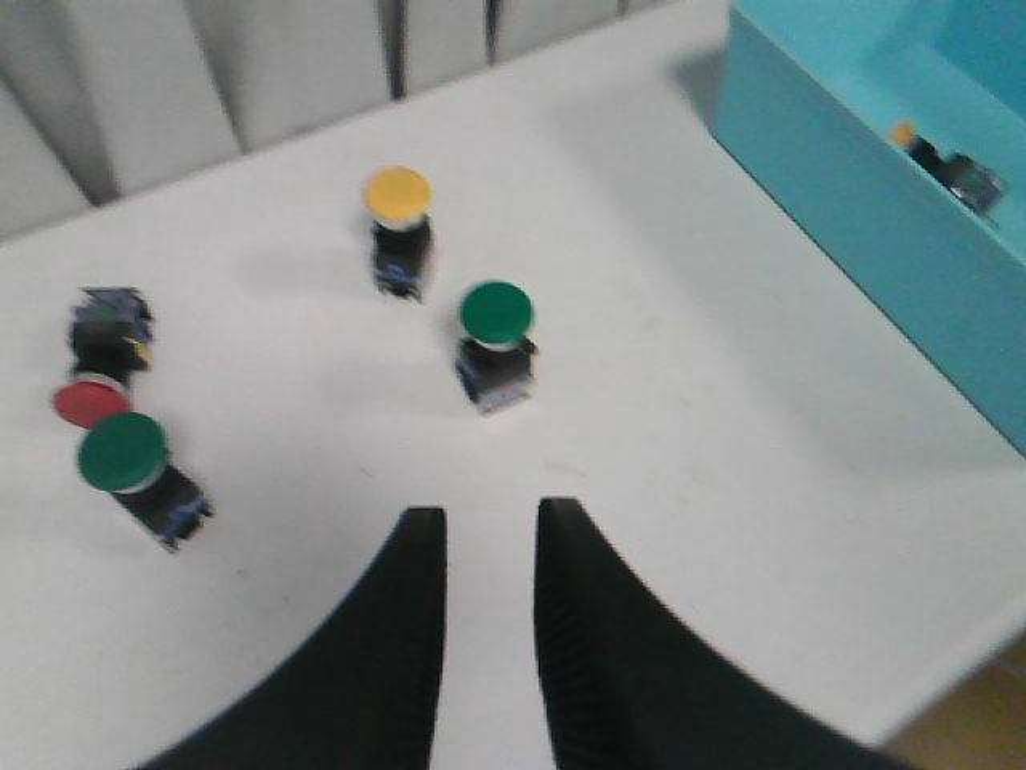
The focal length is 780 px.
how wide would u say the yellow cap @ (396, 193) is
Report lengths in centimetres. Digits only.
3.7
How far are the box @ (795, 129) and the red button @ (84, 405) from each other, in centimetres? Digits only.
44.8
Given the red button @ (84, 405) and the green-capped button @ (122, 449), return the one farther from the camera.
red button
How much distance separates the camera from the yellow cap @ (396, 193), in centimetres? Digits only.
44.4
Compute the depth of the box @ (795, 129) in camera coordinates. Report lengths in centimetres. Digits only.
49.9
